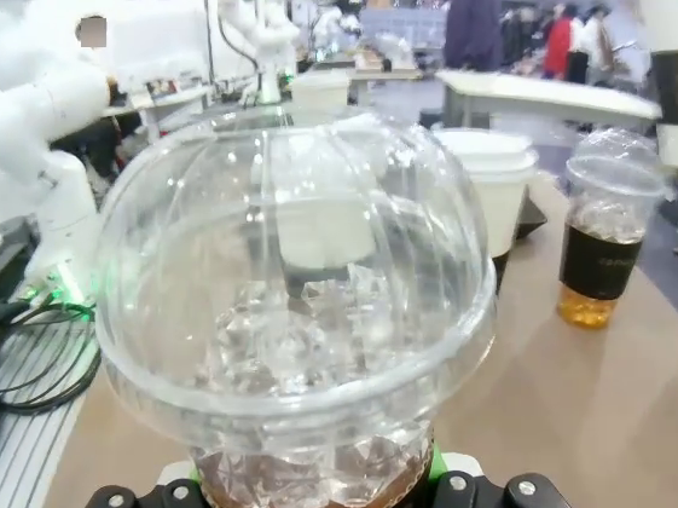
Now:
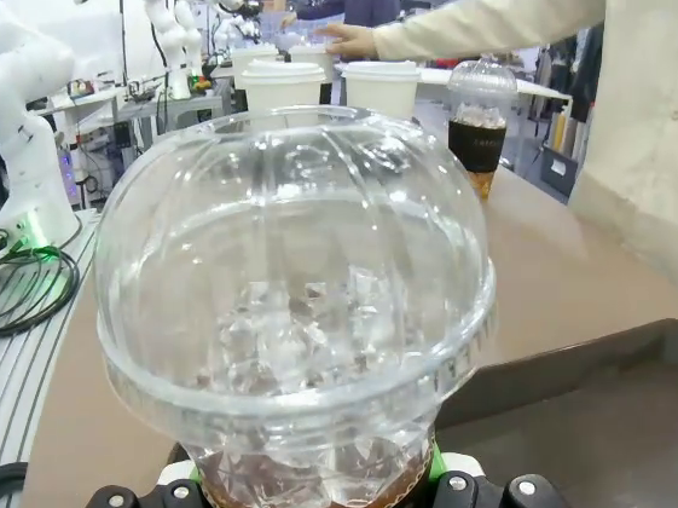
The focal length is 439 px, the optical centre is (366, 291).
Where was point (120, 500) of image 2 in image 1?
on the gripper
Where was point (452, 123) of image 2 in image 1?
[573, 230]
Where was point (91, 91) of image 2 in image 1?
[173, 90]
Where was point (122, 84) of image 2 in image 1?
[209, 83]
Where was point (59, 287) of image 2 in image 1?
[87, 359]
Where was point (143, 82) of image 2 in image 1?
[232, 81]
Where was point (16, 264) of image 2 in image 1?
[48, 319]
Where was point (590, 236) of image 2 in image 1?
out of view
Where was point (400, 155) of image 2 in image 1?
moved
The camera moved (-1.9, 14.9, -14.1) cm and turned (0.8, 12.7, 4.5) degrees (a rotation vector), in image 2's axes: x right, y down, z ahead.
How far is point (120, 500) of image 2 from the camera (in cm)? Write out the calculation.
Match in image 1: it moves with the camera, so can't triangulate
Depth by eye: about 8.3 cm
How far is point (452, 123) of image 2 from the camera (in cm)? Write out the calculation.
Match in image 1: (573, 230)
Lens distortion: too large to triangulate
Depth by eye: about 51.9 cm
